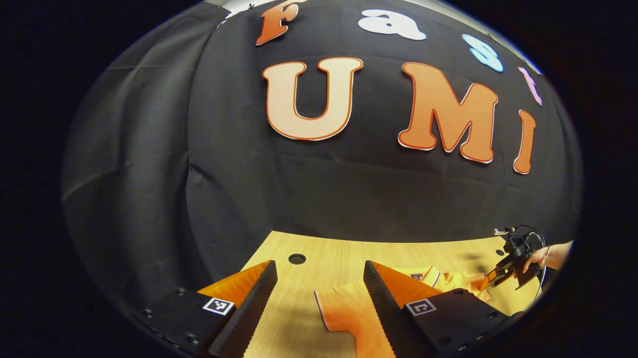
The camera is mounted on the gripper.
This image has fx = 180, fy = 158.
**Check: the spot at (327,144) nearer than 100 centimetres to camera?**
yes

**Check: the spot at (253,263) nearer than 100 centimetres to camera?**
yes

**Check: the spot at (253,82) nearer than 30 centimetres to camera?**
no

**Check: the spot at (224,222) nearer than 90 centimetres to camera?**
yes

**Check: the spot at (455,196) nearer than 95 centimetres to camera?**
yes

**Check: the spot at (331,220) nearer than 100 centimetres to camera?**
yes

